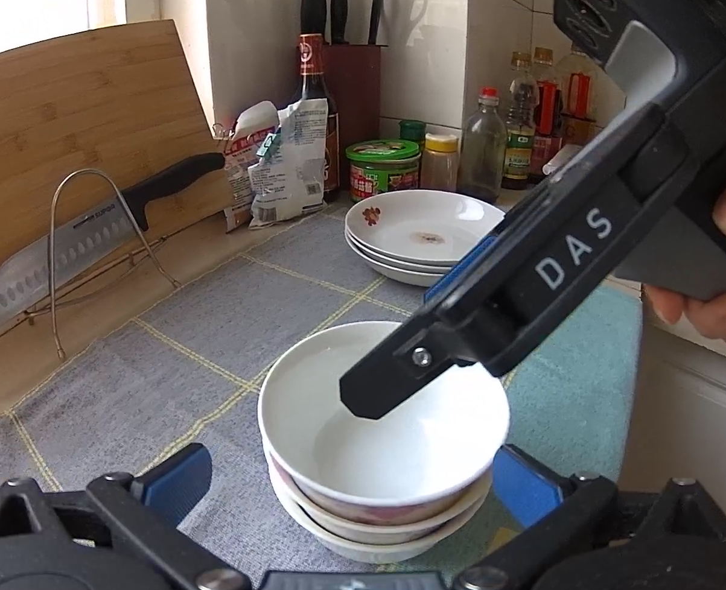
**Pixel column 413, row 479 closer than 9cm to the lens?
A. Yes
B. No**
B. No

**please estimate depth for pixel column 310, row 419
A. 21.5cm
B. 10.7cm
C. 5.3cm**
A. 21.5cm

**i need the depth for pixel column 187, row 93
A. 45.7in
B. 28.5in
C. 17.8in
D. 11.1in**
C. 17.8in

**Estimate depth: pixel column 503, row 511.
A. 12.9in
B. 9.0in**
B. 9.0in

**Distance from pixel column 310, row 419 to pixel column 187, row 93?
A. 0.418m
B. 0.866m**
A. 0.418m

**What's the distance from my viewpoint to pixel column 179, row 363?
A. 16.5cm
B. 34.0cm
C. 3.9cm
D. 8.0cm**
B. 34.0cm

